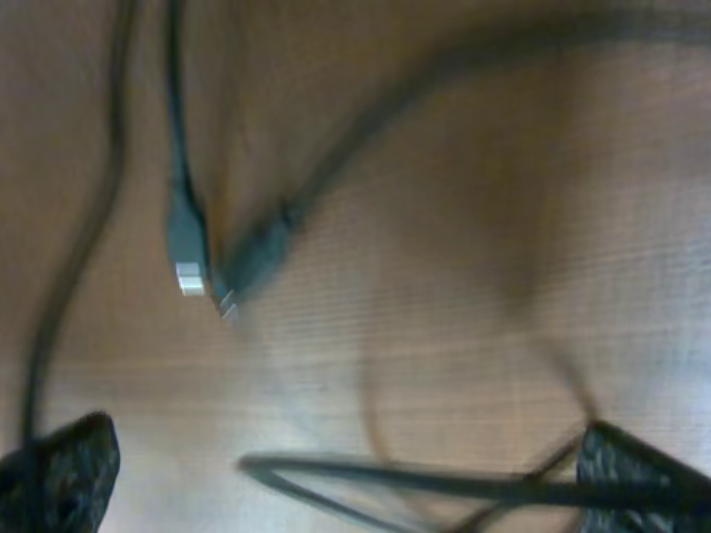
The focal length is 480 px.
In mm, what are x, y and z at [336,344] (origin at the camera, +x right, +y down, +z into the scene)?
(-6, 25, 153)

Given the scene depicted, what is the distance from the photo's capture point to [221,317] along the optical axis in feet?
0.553

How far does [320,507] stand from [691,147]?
0.558ft

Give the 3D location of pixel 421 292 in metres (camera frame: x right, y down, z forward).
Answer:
(0.018, 0.007, 0.134)

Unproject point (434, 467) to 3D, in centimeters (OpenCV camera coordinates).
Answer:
(2.6, 6.5, 15.6)

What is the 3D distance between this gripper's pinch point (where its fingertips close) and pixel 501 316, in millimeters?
55

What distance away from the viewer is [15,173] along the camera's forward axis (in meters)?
0.183

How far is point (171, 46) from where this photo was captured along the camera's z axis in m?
0.134

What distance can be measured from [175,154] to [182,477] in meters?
0.151

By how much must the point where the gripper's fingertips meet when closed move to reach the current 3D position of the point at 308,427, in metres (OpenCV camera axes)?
(-0.016, 0.023, 0.077)

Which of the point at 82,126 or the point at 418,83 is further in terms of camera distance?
the point at 82,126

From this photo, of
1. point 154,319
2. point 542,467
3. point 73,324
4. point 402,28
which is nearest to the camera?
point 402,28

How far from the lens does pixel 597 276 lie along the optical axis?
113 mm

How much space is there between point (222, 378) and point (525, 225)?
0.123 meters

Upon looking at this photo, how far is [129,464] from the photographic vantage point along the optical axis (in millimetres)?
234

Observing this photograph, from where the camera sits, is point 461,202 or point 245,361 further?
point 245,361

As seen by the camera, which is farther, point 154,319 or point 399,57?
point 154,319

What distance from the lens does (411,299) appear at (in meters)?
0.136

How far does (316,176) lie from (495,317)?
61 mm

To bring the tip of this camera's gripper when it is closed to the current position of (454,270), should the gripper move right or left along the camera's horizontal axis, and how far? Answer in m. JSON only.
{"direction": "right", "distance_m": 0.027}

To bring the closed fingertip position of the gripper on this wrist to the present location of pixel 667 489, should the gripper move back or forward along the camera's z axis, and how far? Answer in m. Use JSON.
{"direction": "back", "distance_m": 0.025}

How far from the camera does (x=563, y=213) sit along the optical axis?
0.111 m

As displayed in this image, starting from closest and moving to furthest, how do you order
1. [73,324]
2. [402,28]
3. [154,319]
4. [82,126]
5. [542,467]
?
[402,28] → [542,467] → [82,126] → [154,319] → [73,324]

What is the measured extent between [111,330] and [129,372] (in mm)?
20

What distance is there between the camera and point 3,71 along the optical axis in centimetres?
16.5

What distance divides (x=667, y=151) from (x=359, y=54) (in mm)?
71

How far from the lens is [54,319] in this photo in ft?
0.691
